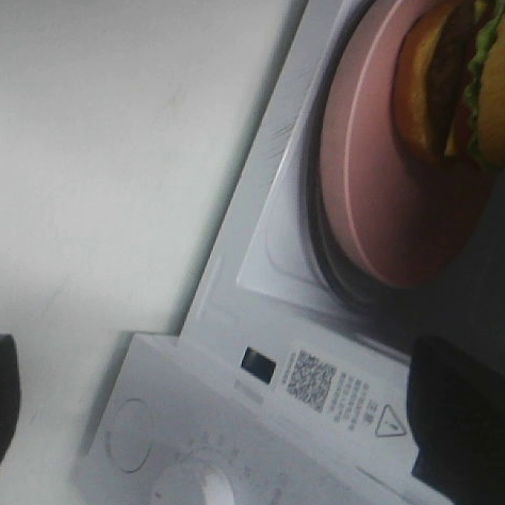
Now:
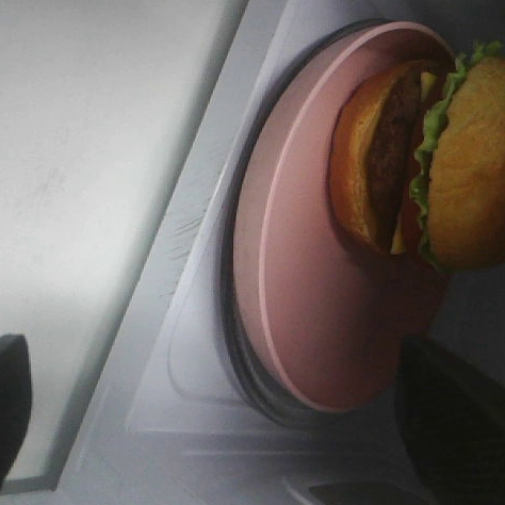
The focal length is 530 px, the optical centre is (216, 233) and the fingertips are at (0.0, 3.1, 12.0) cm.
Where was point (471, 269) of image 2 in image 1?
out of view
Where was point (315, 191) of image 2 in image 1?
[382, 109]
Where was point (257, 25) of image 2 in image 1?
out of view
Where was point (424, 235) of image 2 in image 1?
[474, 135]
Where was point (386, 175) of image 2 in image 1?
[443, 87]
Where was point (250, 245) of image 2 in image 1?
[337, 137]
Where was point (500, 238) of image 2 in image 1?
out of view
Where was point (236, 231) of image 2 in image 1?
[324, 129]
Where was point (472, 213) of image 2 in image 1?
out of view
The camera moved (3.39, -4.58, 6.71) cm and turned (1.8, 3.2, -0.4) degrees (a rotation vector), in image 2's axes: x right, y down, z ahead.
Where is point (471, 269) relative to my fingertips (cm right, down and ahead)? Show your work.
Match in image 1: out of view, so can't triangulate
Estimated depth ≈ 24.8 cm
Right of the camera = (x - centre x) * depth / focal length = (471 - 216) * 24.8 / 530 = 11.9 cm
Down from the camera = (y - centre y) * depth / focal length = (269 - 233) * 24.8 / 530 = 1.7 cm
Offset = (right, down, depth) - fingertips = (11.9, 1.7, 24.8) - (0.0, 3.1, 12.0) = (11.9, -1.4, 12.8) cm
Between the fingers? no
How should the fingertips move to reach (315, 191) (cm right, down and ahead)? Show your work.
Match in image 1: (382, 109)
Lens distortion: small
Without the rotation = (382, 109) rotated by (-1.8, -3.2, 0.4) degrees = (350, 129)
Parallax in y = 129 - 191 = -62 px
Pixels from centre = 129 - 233 = -104 px
Depth = (focal length * move down - pixels from centre * move ahead) / parallax = (530 * (-4.58) - (-104) * 6.71) / (-62) = (-2427.4 - (-697.84)) / (-62) = -1729.56 / (-62) = 27.9 cm
Right of the camera = (x - centre x) * depth / focal length = (315 - 216) * 27.9 / 530 = 5.2 cm
Down from the camera = (y - centre y) * depth / focal length = (191 - 233) * 27.9 / 530 = -2.2 cm
Offset = (right, down, depth) - fingertips = (5.2, -2.2, 27.9) - (0.0, 3.1, 12.0) = (5.2, -5.3, 15.9) cm
Between the fingers? no
